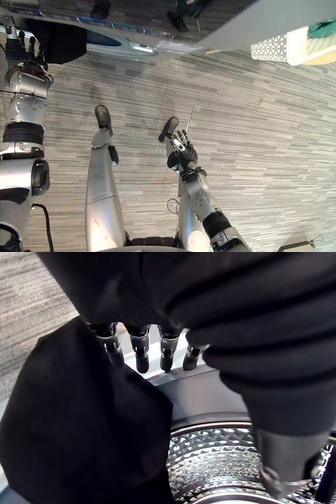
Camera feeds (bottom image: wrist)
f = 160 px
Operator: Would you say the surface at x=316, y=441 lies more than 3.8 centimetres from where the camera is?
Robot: yes
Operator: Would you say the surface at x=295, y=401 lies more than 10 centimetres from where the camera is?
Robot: no
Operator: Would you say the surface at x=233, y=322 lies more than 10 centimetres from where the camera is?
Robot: no
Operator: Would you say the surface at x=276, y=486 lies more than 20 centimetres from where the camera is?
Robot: no
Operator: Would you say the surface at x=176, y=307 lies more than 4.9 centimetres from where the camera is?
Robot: yes
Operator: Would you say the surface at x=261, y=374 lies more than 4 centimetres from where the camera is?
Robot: yes
